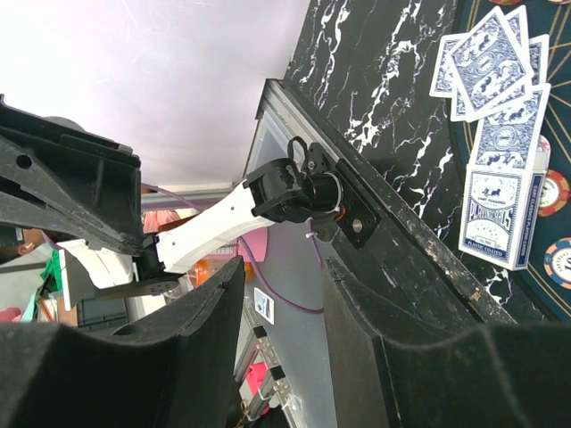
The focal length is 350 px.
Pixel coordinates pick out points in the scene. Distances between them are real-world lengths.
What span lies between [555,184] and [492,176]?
4.9 centimetres

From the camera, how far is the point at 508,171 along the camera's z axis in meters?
0.309

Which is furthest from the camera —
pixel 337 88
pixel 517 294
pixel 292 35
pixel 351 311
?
pixel 292 35

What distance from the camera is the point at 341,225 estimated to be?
1.872 feet

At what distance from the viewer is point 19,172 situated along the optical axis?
210mm

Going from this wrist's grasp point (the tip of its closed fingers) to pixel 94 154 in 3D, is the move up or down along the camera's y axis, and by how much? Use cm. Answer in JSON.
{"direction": "up", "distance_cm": 6.3}

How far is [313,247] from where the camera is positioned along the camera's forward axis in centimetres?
64.9

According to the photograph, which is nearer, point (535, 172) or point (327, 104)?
point (535, 172)

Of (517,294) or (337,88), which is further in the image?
(337,88)

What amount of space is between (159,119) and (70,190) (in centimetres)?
51.0

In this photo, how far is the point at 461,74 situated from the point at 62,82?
23.65 inches

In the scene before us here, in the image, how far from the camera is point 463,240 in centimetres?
36.2

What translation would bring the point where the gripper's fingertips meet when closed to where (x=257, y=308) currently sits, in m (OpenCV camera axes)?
(-0.071, 0.214, 0.746)

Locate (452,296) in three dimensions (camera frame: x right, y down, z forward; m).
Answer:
(0.197, 0.093, 0.411)

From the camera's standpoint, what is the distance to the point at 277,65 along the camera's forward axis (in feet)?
2.330

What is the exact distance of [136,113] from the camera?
66.8 cm

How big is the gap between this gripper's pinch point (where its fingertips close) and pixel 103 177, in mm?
162

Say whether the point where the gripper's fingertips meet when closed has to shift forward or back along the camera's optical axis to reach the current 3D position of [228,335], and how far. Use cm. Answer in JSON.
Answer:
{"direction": "back", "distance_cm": 4.6}

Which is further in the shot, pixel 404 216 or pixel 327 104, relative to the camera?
pixel 327 104

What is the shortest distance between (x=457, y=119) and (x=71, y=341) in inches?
16.14

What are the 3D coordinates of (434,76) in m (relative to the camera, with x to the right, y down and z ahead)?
(0.168, -0.159, 0.391)

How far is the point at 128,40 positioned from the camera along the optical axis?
0.570 m

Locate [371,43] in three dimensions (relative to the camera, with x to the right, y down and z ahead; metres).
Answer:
(0.118, -0.240, 0.478)

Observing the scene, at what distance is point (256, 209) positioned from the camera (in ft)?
1.590

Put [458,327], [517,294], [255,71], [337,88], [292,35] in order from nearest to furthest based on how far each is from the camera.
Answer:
[517,294] → [458,327] → [337,88] → [292,35] → [255,71]

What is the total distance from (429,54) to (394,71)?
0.053 meters

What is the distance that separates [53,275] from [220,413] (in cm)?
292.4
